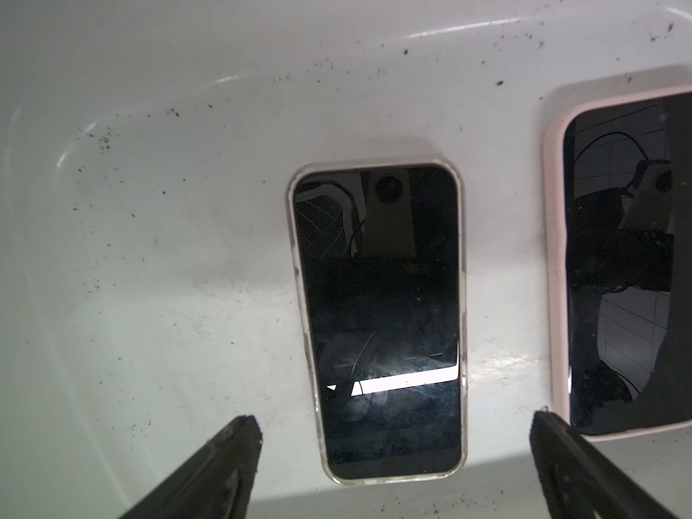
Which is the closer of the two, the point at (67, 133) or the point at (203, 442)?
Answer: the point at (67, 133)
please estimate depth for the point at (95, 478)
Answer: 17.3 cm
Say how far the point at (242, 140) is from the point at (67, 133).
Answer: 7.1 cm
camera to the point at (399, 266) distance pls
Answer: 13.0 cm
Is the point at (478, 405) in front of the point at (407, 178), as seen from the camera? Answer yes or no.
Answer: no
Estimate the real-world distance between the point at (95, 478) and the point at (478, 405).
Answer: 20.6 cm
